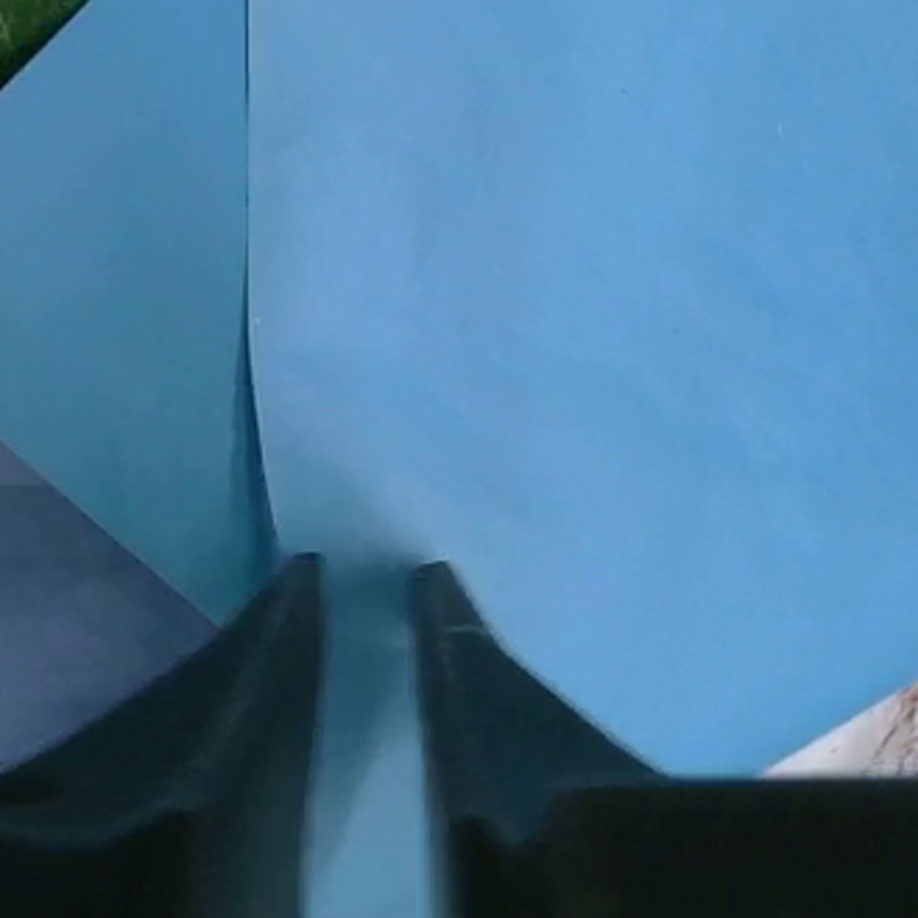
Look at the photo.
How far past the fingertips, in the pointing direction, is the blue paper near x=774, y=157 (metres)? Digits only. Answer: 0.059
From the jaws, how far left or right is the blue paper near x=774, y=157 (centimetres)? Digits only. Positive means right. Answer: 6.2
